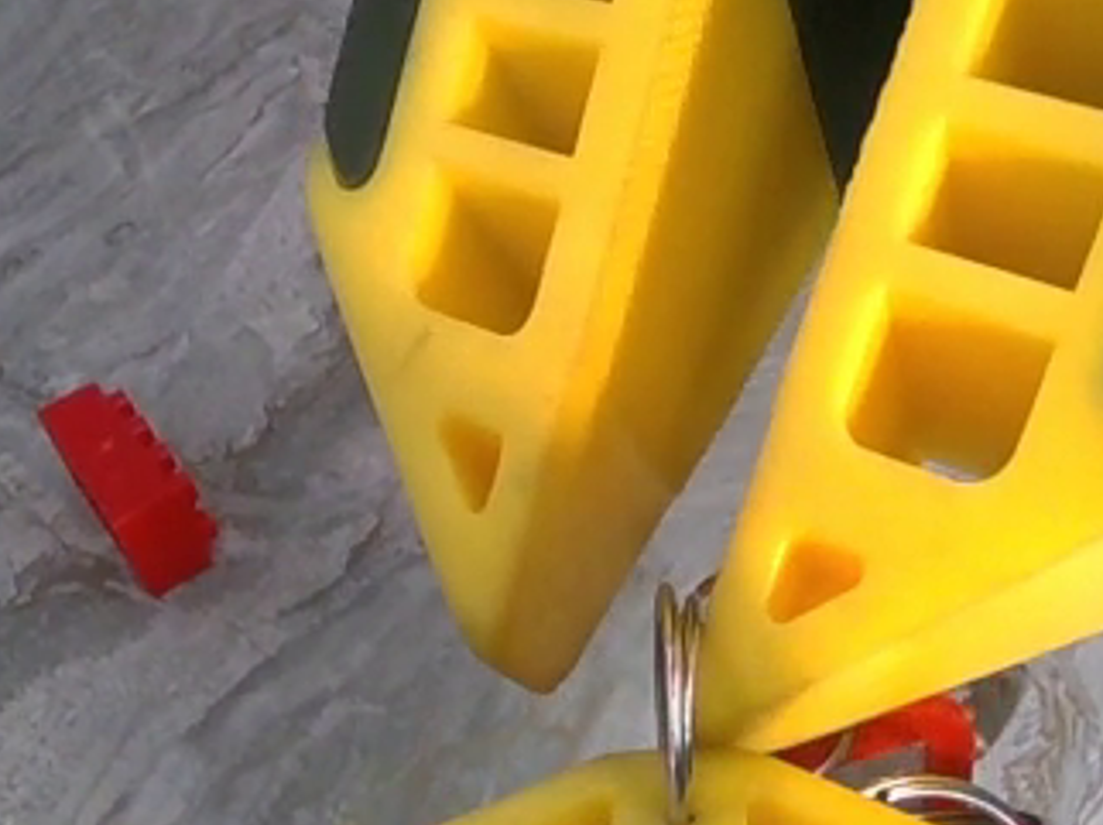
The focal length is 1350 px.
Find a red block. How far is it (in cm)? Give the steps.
Position in the image: (135, 484)
Edge pixels: (95, 506), (173, 457)
Size in the image = √((173 − 95)² + (506 − 457)²) = 92 px
True size ≈ 2.5 cm
Depth = focal length × true size / size in the image = 1350 × 2.5 / 92 = 36.7 cm
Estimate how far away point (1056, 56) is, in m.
0.088
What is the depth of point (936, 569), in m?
0.080
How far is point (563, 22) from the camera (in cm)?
9.3
